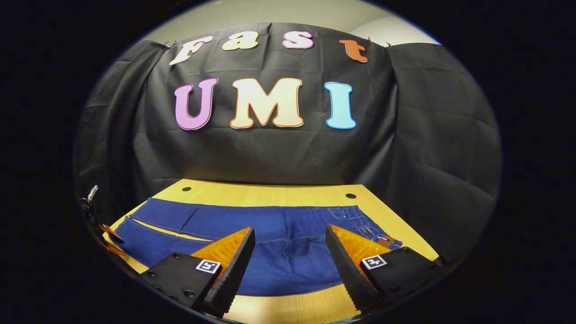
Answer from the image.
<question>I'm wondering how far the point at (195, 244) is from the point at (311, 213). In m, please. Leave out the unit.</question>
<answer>0.407</answer>
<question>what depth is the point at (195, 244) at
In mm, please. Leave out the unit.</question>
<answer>302</answer>
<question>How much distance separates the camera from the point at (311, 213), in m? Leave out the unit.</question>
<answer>0.527</answer>
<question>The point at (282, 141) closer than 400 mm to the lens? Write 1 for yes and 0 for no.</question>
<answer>0</answer>
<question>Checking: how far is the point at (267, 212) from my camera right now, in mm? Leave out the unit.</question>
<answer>524</answer>
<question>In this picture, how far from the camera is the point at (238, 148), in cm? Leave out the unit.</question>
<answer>74.2</answer>
